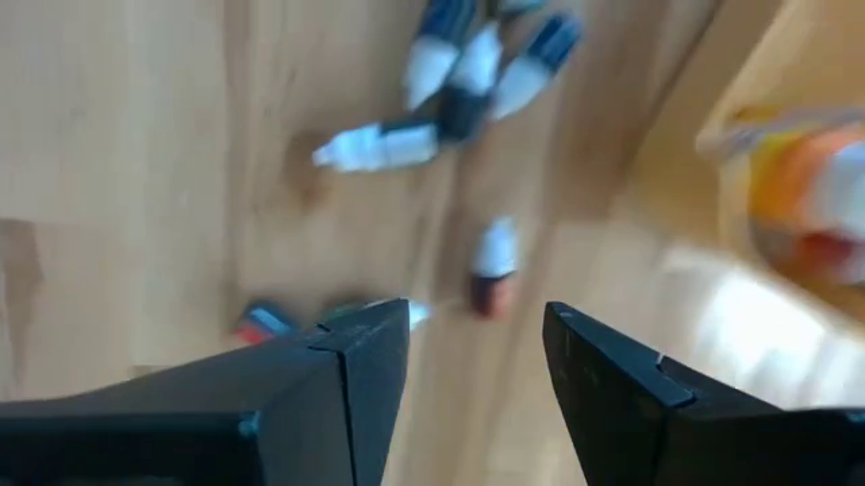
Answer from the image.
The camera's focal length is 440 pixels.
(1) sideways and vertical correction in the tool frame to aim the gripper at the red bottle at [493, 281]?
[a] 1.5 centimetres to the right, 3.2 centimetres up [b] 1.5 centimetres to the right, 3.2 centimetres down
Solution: [b] 1.5 centimetres to the right, 3.2 centimetres down
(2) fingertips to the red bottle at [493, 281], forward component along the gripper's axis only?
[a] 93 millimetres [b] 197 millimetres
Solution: [a] 93 millimetres
